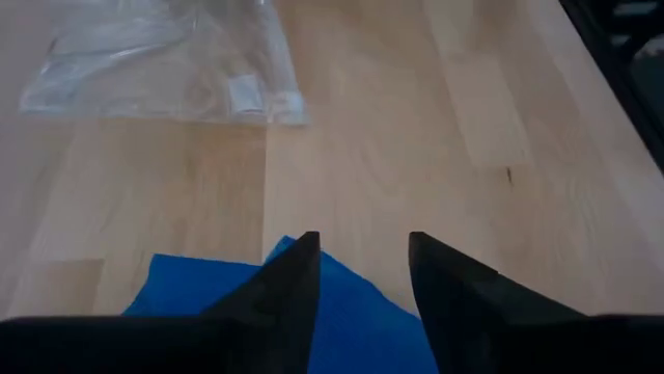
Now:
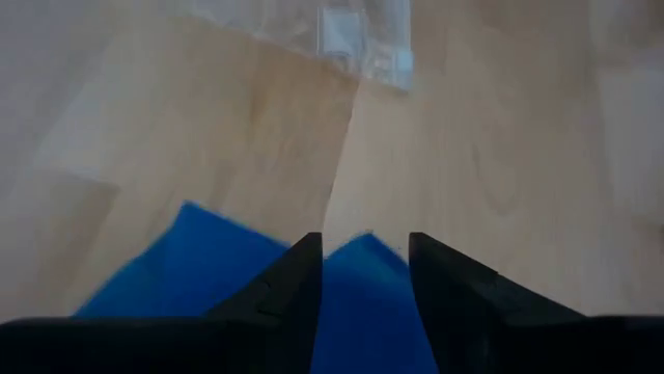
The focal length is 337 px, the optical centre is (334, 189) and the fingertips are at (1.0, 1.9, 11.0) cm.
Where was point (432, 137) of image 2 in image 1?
[330, 152]
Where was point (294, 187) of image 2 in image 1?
[234, 221]
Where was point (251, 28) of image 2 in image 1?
[173, 114]
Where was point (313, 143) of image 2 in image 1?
[242, 184]
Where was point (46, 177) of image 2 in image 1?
[42, 269]
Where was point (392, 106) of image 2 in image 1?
[296, 138]
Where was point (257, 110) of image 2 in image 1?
[193, 172]
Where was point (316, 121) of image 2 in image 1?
[240, 166]
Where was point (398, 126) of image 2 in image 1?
[303, 151]
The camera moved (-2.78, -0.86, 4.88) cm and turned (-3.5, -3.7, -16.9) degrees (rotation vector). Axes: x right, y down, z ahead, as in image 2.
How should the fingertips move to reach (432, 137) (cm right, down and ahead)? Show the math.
Same point in image 1: (330, 152)
Lens distortion: small
With the camera's turn undone = (330, 152) rotated by (3.5, 3.7, 16.9) degrees = (366, 135)
Shift in x = 366 - 432 = -66 px
Pixels from centre = 366 - 334 = 32 px
Depth = (focal length · move right - pixels from centre · move ahead) / shift = (337 · (-2.78) - 32 · 4.88) / (-66) = (-936.86 - 156.16) / (-66) = -1093.02 / (-66) = 16.6 cm
Right of the camera = (x - centre x) · depth / focal length = (432 - 334) · 16.6 / 337 = 4.8 cm
Down from the camera = (y - centre y) · depth / focal length = (137 - 189) · 16.6 / 337 = -2.6 cm
Offset = (right, down, depth) - fingertips = (4.8, -2.6, 16.6) - (1.0, 1.9, 11.0) = (3.8, -4.5, 5.6) cm
Between the fingers? no
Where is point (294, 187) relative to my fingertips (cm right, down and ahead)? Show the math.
Same point in image 1: (234, 221)
Lens distortion: small
With the camera's turn undone = (234, 221) rotated by (3.5, 3.7, 16.9) degrees = (255, 174)
Shift in x = 255 - 294 = -39 px
Pixels from centre = 255 - 334 = -79 px
Depth = (focal length · move right - pixels from centre · move ahead) / shift = (337 · (-2.78) - (-79) · 4.88) / (-39) = (-936.86 - (-385.52)) / (-39) = -551.34 / (-39) = 14.1 cm
Right of the camera = (x - centre x) · depth / focal length = (294 - 334) · 14.1 / 337 = -1.7 cm
Down from the camera = (y - centre y) · depth / focal length = (187 - 189) · 14.1 / 337 = -0.1 cm
Offset = (right, down, depth) - fingertips = (-1.7, -0.1, 14.1) - (1.0, 1.9, 11.0) = (-2.7, -2.0, 3.1) cm
Between the fingers? no
